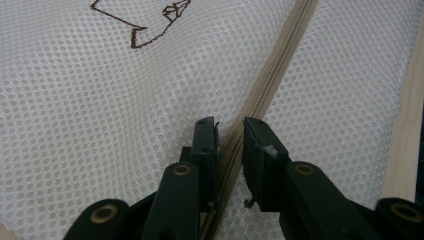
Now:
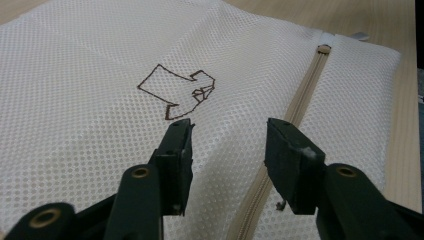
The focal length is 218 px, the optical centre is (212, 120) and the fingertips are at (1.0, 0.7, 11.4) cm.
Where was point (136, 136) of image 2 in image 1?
[96, 70]
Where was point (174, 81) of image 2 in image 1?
out of view
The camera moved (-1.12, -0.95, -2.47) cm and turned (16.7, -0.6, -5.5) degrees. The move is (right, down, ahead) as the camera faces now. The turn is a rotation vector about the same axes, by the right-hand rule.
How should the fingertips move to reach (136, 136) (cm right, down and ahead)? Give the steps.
In image 1: (96, 70)
Lens distortion: small
With the camera's turn undone = (96, 70) rotated by (-16.7, 0.6, 5.5) degrees = (104, 124)
Parallax in x = 104 − 136 = -32 px
Pixels from centre = 104 − 212 = -108 px
Depth = (focal length × move right − pixels from centre × move ahead) / parallax = (218 × (-1.12) − (-108) × (-2.47)) / (-32) = (-244.16 − 266.76) / (-32) = -510.92 / (-32) = 16.0 cm
Right of the camera = (x − centre x) × depth / focal length = (136 − 212) × 16.0 / 218 = -5.6 cm
Down from the camera = (y − centre y) × depth / focal length = (136 − 120) × 16.0 / 218 = 1.2 cm
Offset = (right, down, depth) − fingertips = (-5.6, 1.2, 16.0) − (1.0, 0.7, 11.4) = (-6.6, 0.5, 4.6) cm
Is that point where the fingertips would close? no
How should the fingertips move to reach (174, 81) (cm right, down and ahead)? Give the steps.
In image 1: out of view, so can't triangulate
Depth ≈ 20.2 cm
Right of the camera = (x − centre x) × depth / focal length = (174 − 212) × 20.2 / 218 = -3.5 cm
Down from the camera = (y − centre y) × depth / focal length = (81 − 120) × 20.2 / 218 = -3.6 cm
Offset = (right, down, depth) − fingertips = (-3.5, -3.6, 20.2) − (1.0, 0.7, 11.4) = (-4.5, -4.3, 8.8) cm
Is that point where the fingertips would close? no
